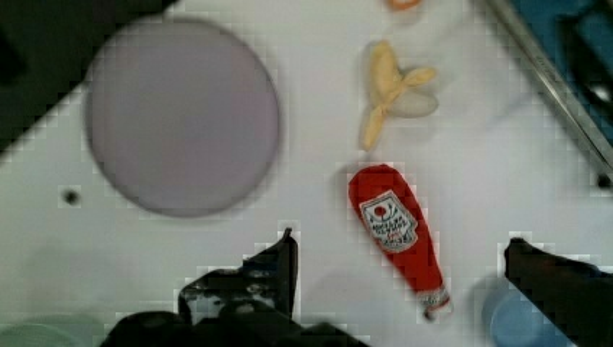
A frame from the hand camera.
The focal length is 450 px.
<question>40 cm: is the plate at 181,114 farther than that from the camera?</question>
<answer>yep</answer>
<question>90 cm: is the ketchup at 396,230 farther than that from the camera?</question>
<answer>nope</answer>
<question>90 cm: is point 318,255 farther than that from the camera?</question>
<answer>nope</answer>
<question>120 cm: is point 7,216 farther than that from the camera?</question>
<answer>nope</answer>
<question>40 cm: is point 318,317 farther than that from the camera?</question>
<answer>yep</answer>
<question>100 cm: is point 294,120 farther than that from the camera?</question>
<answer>nope</answer>
